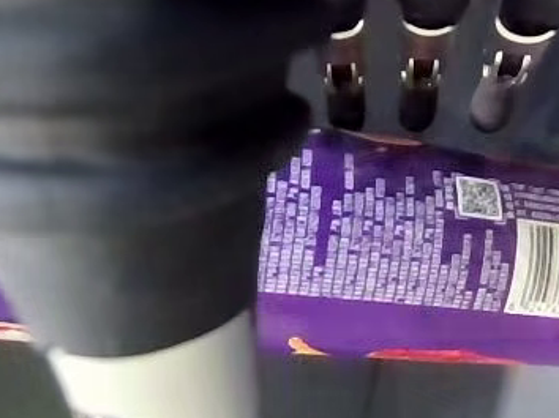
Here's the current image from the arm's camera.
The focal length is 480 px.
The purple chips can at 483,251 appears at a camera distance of 4.4 inches.
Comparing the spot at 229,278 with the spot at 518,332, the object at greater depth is the spot at 518,332.
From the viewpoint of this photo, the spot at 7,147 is 2.1 inches away.
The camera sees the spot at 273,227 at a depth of 4.4 inches.
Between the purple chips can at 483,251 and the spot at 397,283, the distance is 0.9 inches.
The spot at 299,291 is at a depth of 4.5 inches.
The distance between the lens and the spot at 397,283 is 4.4 inches.
